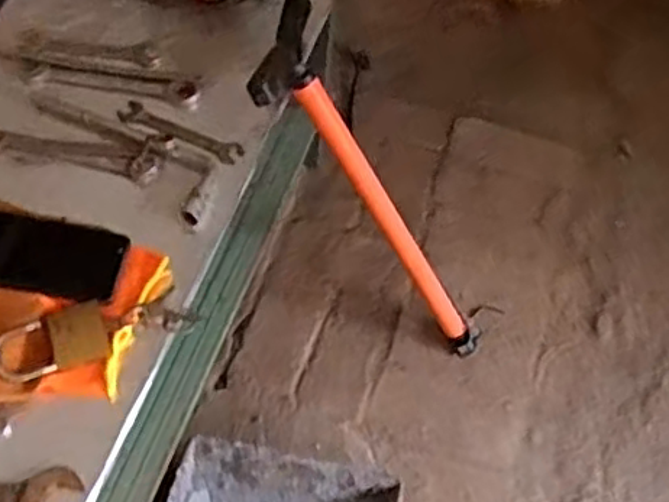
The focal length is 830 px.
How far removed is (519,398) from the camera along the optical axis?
133.0 cm

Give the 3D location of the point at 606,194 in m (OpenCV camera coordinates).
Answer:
(0.504, -0.105, 1.528)

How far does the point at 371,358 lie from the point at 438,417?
0.148 meters

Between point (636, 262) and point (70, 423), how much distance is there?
1.045 metres

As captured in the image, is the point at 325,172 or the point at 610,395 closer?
the point at 610,395

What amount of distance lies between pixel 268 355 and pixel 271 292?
0.449 ft

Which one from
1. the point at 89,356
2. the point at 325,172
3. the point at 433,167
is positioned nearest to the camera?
the point at 89,356

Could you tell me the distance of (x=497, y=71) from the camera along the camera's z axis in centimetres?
212.7

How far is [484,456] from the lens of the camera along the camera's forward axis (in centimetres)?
127.8

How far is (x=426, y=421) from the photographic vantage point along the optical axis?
4.338 ft

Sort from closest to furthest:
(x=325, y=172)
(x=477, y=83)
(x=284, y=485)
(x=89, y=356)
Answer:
(x=89, y=356), (x=284, y=485), (x=325, y=172), (x=477, y=83)

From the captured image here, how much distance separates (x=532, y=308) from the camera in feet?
4.703

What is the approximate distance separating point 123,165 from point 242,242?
0.369 meters

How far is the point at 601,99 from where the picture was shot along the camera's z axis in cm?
197.6

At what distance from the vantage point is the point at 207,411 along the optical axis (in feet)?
4.264

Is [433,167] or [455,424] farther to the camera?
[433,167]

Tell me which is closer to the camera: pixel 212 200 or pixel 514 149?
pixel 212 200

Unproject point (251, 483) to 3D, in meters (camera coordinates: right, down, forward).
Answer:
(-0.120, 0.335, 1.190)

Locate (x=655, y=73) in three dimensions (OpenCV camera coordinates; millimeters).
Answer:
(738, -410, 1891)

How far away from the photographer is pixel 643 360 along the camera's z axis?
133.2 centimetres

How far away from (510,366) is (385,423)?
231mm

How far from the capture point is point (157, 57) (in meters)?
1.003

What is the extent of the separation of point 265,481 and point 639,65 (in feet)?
4.327
